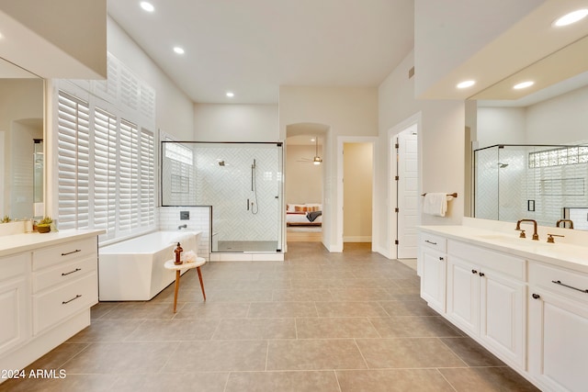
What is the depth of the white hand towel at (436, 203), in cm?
307.8
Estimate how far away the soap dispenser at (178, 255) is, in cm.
269.9
